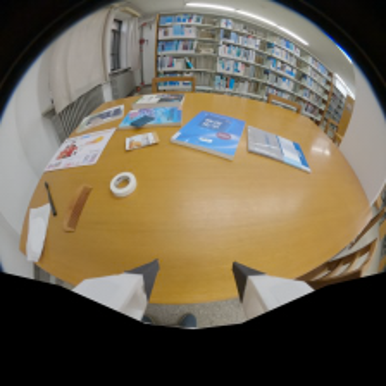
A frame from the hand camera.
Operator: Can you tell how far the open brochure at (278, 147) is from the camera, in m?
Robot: 0.476 metres
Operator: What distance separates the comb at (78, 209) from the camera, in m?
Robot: 0.286 metres
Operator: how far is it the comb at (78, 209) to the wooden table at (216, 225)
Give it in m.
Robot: 0.325 metres
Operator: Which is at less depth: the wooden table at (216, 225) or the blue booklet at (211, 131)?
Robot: the wooden table
